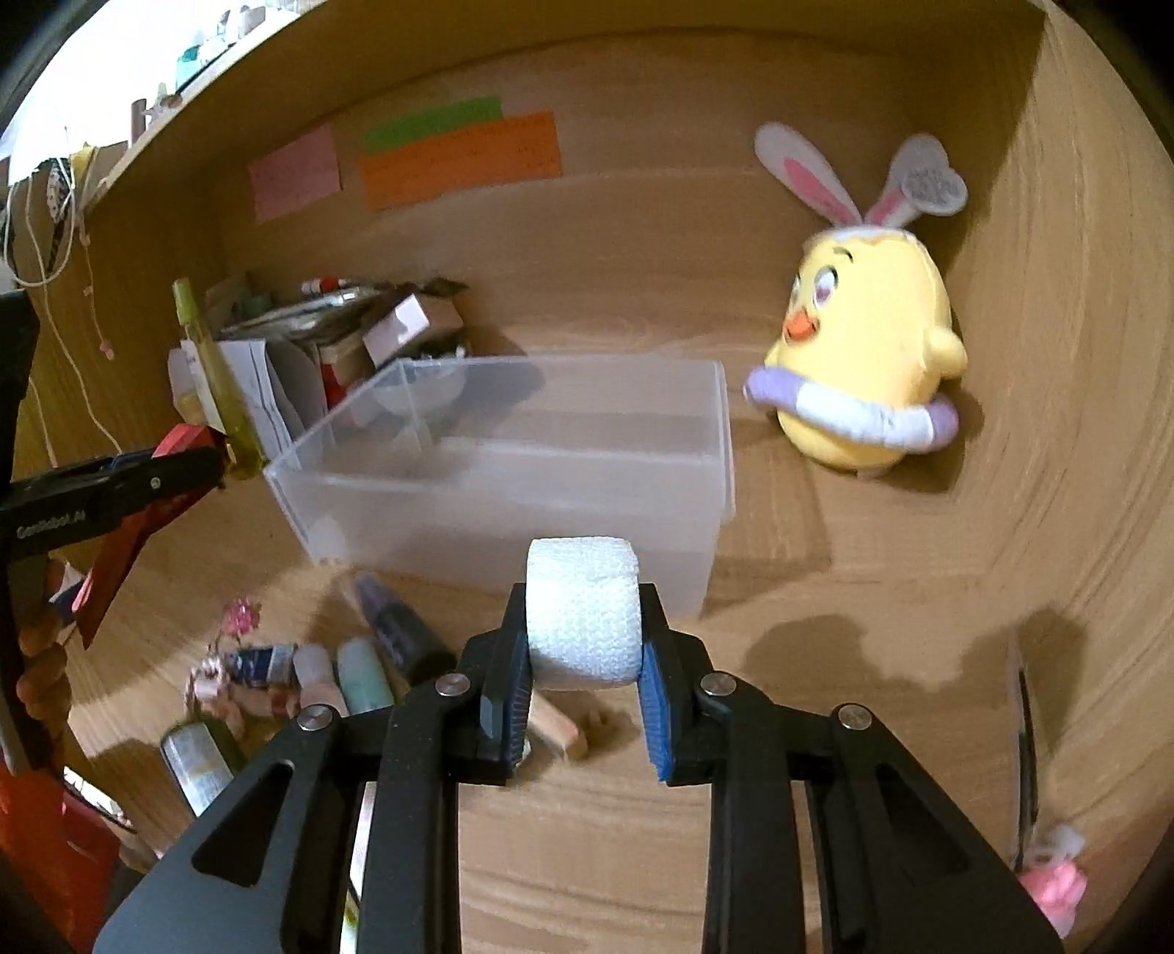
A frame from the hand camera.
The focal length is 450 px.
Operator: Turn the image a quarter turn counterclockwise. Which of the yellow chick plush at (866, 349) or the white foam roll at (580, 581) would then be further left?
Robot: the yellow chick plush
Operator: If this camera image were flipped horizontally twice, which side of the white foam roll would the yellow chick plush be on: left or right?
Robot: right
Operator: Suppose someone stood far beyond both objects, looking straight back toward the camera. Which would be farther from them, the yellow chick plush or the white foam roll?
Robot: the white foam roll
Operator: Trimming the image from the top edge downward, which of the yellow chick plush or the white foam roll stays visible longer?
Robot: the white foam roll
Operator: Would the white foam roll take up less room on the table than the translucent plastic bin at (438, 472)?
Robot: yes
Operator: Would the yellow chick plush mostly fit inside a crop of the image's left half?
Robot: no
